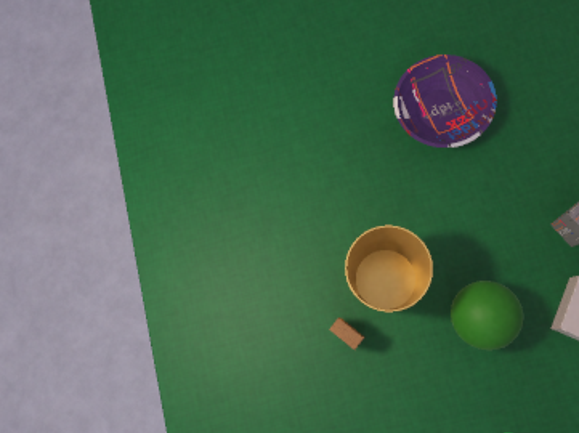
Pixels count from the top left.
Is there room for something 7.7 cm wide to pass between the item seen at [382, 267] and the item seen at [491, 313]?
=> no
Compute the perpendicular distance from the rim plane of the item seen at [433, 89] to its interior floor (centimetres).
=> 2.3 cm
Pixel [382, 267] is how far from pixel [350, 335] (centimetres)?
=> 9.4 cm
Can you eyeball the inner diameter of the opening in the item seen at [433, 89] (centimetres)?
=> 10.1 cm
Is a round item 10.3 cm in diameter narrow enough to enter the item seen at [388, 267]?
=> no
